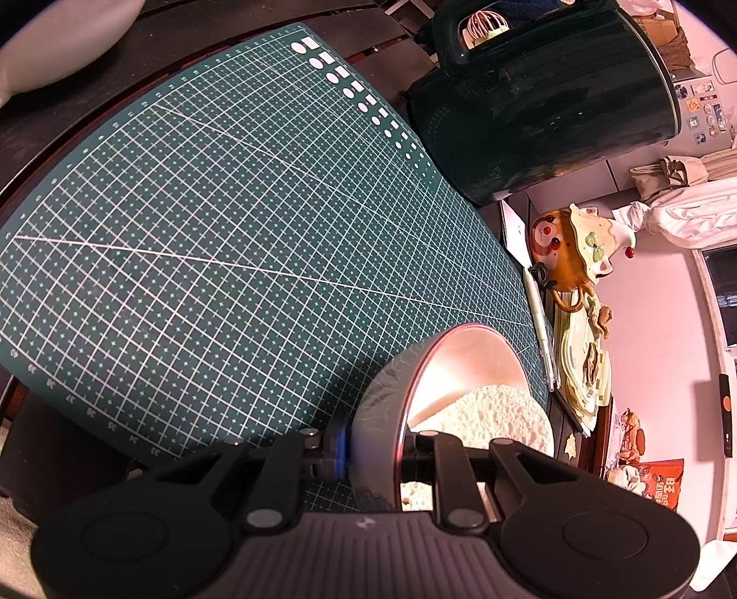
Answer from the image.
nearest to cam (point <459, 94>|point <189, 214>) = Point <189, 214>
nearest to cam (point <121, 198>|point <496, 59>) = Point <121, 198>
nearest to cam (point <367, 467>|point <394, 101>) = Point <367, 467>
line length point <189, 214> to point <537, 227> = 0.367 m
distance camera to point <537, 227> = 0.357 m
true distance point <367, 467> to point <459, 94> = 0.275 m
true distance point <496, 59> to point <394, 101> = 0.092 m
